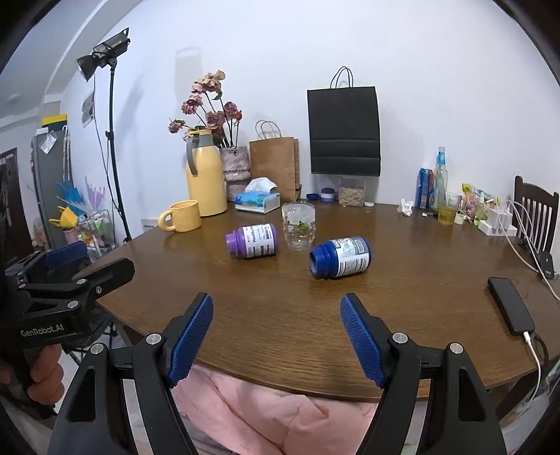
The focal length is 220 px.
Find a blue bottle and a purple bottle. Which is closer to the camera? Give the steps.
Blue bottle: at (335, 258), depth ≈ 32.9 cm
Purple bottle: at (257, 240), depth ≈ 41.1 cm
Compare the depths: 32.9 < 41.1
Closer to the camera: blue bottle
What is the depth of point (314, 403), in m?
0.166
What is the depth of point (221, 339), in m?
0.246
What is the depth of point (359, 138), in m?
0.629
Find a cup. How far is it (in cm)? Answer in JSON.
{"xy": [185, 214], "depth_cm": 59.0}
